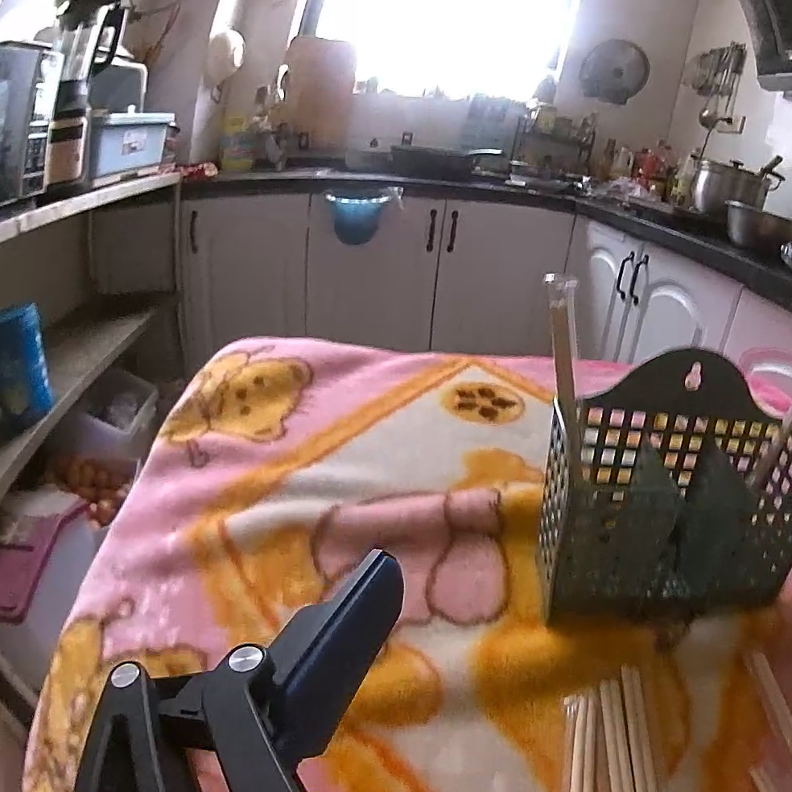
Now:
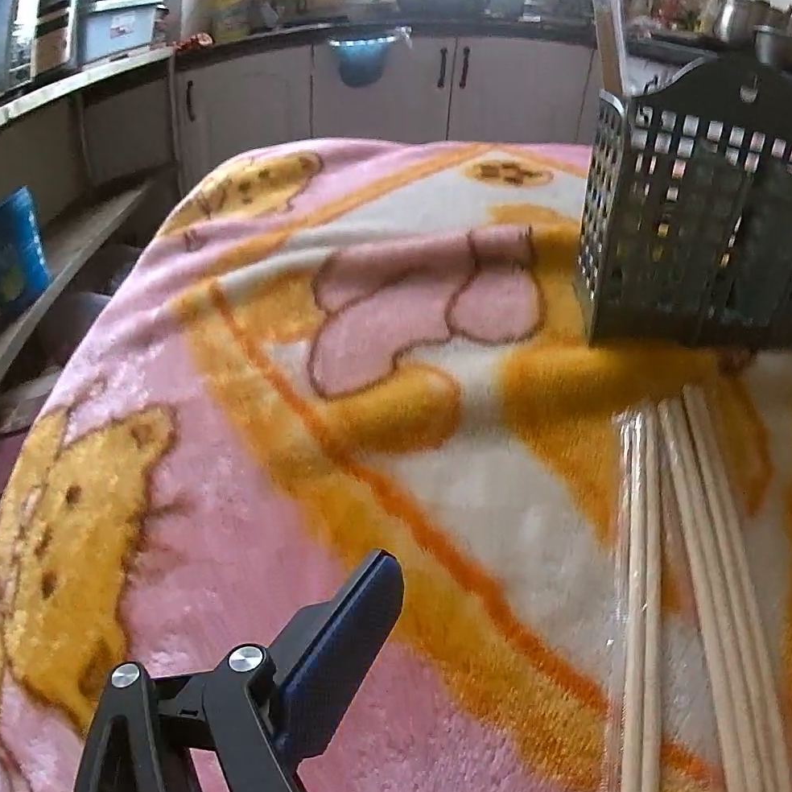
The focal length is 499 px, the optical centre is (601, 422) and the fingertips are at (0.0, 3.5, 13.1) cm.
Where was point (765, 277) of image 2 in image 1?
[702, 553]
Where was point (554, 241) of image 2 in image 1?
[520, 508]
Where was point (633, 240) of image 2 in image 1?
[584, 534]
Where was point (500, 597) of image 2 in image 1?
out of view
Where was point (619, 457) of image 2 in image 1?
[565, 733]
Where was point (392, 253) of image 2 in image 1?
[377, 519]
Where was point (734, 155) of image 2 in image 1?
[678, 440]
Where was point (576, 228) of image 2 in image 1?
[538, 499]
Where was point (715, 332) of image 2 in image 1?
[655, 605]
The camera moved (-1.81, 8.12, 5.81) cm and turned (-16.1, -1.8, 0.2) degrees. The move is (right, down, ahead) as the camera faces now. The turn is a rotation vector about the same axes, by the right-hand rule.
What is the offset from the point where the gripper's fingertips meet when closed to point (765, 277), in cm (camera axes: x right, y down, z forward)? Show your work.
In image 1: (702, 553)
Lens distortion: too large to triangulate
Depth by eye: about 25.4 cm
Right of the camera: about 9.0 cm
Down from the camera: about -7.9 cm
Offset = (right, down, depth) - fingertips = (9.0, -7.9, 25.4) - (0.0, 3.5, 13.1) = (9.0, -11.4, 12.3) cm
Between the fingers? no
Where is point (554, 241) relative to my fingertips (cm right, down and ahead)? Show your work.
In image 1: (520, 508)
Lens distortion: too large to triangulate
Depth by eye: about 31.6 cm
Right of the camera: about -3.1 cm
Down from the camera: about -12.0 cm
Offset = (right, down, depth) - fingertips = (-3.1, -12.0, 31.6) - (0.0, 3.5, 13.1) = (-3.1, -15.5, 18.5) cm
Between the fingers? no
